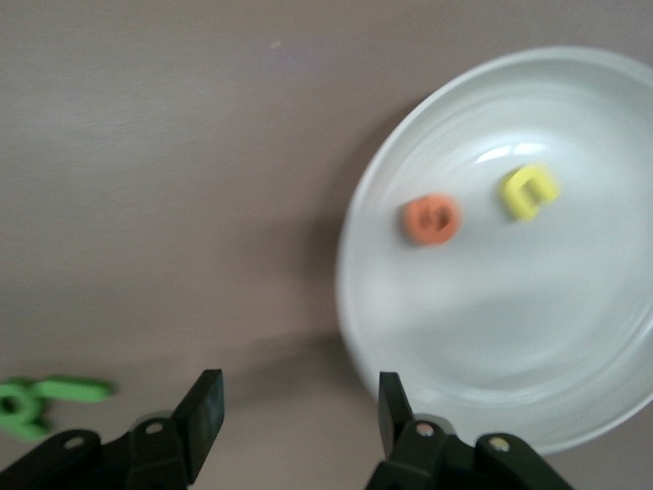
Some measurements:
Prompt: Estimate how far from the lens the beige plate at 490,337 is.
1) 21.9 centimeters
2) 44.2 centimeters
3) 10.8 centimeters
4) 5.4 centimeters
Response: 1

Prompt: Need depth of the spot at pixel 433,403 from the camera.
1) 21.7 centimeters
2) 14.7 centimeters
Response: 1

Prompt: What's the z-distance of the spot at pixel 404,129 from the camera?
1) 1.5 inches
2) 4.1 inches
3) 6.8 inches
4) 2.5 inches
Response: 3

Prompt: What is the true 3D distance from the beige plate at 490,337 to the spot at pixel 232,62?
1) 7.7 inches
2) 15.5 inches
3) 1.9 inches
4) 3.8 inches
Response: 1

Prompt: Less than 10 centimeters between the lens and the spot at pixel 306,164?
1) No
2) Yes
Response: 1

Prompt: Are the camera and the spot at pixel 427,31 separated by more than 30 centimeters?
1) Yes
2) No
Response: 2

